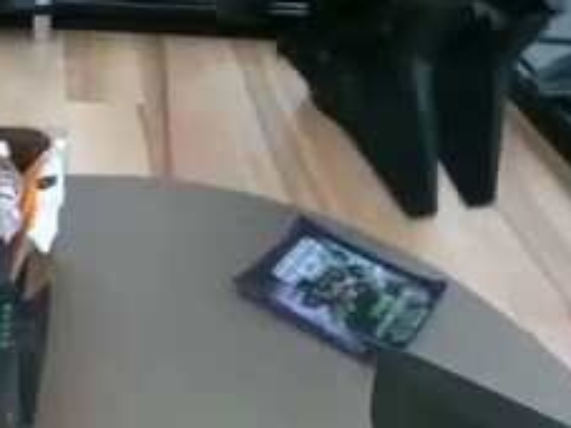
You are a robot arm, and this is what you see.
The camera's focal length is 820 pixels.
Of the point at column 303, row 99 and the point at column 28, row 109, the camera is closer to the point at column 28, row 109.
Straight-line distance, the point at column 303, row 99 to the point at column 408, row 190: 23.6 centimeters.
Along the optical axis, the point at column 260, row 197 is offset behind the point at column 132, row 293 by 8.0 centimeters.
